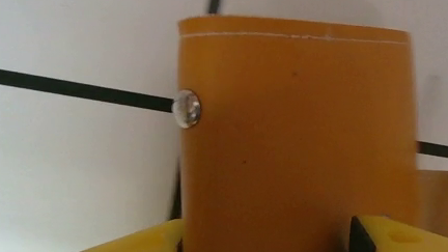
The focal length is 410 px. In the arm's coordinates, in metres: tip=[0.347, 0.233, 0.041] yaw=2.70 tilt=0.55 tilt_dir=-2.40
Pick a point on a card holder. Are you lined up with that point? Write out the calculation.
Card holder: at (297, 176)
Spot straight below the gripper: (275, 239)
Offset right in the picture ≈ 0.004 m
Offset up in the picture ≈ 0.015 m
Picture right, in the arm's axes = (cos(yaw), sin(yaw)) = (cos(2.70), sin(2.70)) = (-0.904, 0.427)
Picture up, in the arm's axes = (-sin(yaw), cos(yaw)) = (-0.427, -0.904)
Move = offset right × picture right + offset up × picture up = 0.004 × (-0.904, 0.427) + 0.015 × (-0.427, -0.904) = (-0.010, -0.012) m
Goal = tip + move = (0.347, 0.233) + (-0.010, -0.012) = (0.337, 0.221) m
Distance to move = √((-0.010)² + (-0.012)²) = 0.016 m
Lined up (within 0.02 m)? 0.016 < 0.02, so yes
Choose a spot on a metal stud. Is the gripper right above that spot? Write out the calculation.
Metal stud: at (188, 108)
Spot straight below the gripper: (275, 239)
Offset right in the picture ≈ -0.020 m
Offset up in the picture ≈ 0.030 m
Picture right, in the arm's axes = (cos(yaw), sin(yaw)) = (cos(2.70), sin(2.70)) = (-0.904, 0.427)
Picture up, in the arm's axes = (-sin(yaw), cos(yaw)) = (-0.427, -0.904)
Move = offset right × picture right + offset up × picture up = -0.020 × (-0.904, 0.427) + 0.030 × (-0.427, -0.904) = (0.005, -0.036) m
Goal = tip + move = (0.347, 0.233) + (0.005, -0.036) = (0.352, 0.197) m
Distance to move = √(0.005² + (-0.036)²) = 0.036 m
Lined up (within 0.02 m)? 0.036 ≥ 0.02, so no
